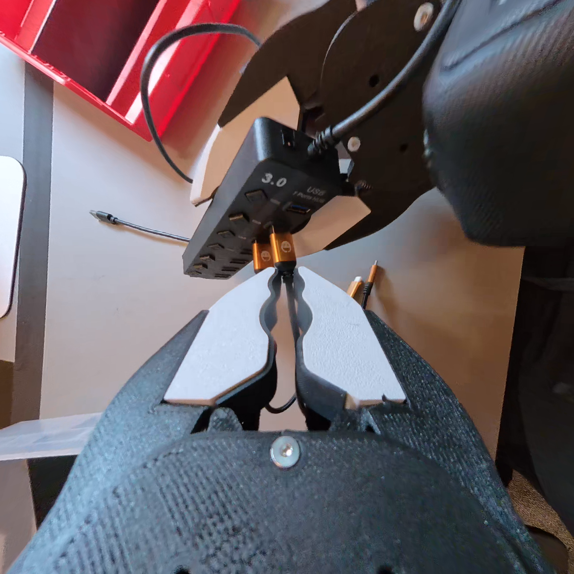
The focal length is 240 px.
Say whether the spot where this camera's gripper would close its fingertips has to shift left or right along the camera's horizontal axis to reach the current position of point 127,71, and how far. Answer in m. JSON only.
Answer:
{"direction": "left", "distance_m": 0.192}

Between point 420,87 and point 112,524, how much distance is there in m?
0.15

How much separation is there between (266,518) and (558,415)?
11.39 inches

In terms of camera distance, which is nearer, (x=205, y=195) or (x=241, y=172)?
(x=241, y=172)

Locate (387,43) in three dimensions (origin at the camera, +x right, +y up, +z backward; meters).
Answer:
(0.036, 0.089, -0.088)

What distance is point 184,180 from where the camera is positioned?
0.29m

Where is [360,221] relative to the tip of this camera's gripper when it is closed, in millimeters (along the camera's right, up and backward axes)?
(45, 31, -1)

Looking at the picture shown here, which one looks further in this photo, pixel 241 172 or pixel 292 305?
pixel 292 305

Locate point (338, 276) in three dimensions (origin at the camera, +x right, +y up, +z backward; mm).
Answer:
(57, 12, -264)

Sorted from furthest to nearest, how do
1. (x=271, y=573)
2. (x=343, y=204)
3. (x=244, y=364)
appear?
(x=343, y=204), (x=244, y=364), (x=271, y=573)

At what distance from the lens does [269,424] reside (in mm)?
282

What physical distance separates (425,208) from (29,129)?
0.52 m

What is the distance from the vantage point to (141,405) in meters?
0.06

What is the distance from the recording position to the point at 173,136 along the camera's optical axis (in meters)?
0.29

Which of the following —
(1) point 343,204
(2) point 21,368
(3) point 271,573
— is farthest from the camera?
(2) point 21,368

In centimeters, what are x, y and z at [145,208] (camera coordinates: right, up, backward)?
(-17.7, 9.9, -30.1)

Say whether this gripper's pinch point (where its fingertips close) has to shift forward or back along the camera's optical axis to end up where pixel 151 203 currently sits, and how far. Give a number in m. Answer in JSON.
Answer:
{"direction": "forward", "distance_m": 0.155}

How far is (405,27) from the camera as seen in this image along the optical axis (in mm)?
84

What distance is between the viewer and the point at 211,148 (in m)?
0.13

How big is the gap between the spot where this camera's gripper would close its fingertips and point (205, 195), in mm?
69

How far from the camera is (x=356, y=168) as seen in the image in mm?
121

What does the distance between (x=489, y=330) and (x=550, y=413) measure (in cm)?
7.7

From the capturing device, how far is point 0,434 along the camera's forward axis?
0.947 ft

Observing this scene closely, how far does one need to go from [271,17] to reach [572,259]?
15.27 inches

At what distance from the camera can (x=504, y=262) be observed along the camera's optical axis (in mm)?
237

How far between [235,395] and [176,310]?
0.26 meters

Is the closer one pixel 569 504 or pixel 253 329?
pixel 253 329
